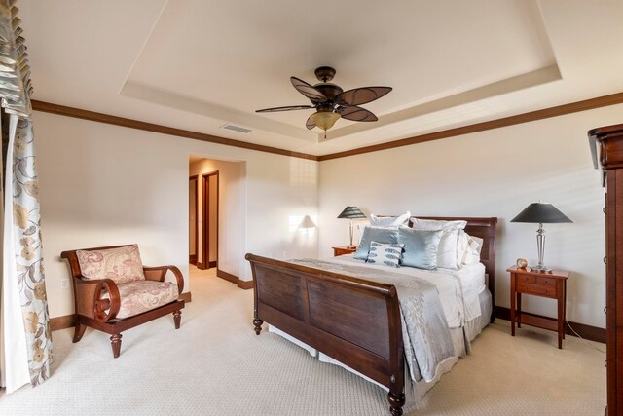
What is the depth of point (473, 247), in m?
3.586
